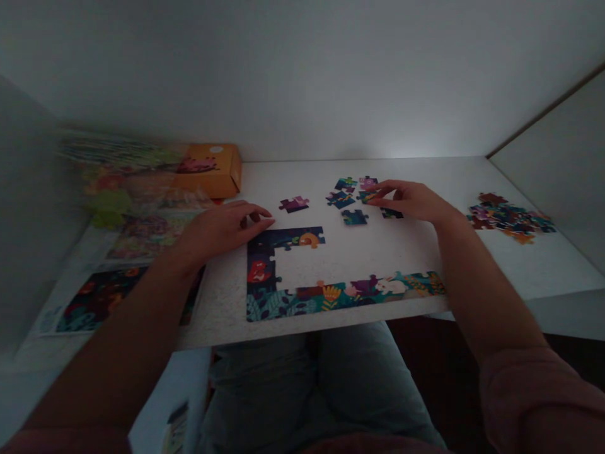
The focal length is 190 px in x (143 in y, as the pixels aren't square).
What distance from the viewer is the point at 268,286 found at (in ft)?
1.02

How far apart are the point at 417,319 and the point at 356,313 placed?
29.21 inches

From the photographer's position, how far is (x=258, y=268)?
12.79 inches

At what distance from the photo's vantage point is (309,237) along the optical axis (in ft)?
1.16

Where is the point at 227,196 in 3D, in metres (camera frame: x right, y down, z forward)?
(-0.142, -0.078, 0.387)

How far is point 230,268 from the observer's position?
12.88 inches

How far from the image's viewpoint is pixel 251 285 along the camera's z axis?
312 millimetres

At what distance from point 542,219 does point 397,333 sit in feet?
2.57

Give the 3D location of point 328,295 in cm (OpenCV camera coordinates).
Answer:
(4.1, 13.8, 29.8)

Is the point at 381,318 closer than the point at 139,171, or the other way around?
the point at 381,318

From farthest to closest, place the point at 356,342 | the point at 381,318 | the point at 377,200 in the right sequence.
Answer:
1. the point at 356,342
2. the point at 377,200
3. the point at 381,318

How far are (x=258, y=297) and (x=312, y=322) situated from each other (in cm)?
9.2

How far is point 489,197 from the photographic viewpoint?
0.40 m

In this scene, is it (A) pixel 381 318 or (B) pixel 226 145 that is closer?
(A) pixel 381 318

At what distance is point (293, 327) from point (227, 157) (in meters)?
0.39

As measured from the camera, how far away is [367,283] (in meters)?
0.31

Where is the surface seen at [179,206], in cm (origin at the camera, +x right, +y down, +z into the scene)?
(-20.6, -4.5, 35.1)

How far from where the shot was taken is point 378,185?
35.4cm

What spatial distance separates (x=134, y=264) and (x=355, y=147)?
0.51 metres

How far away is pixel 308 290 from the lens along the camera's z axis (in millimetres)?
304

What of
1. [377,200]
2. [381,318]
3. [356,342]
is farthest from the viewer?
[356,342]

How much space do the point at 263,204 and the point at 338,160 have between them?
232 millimetres
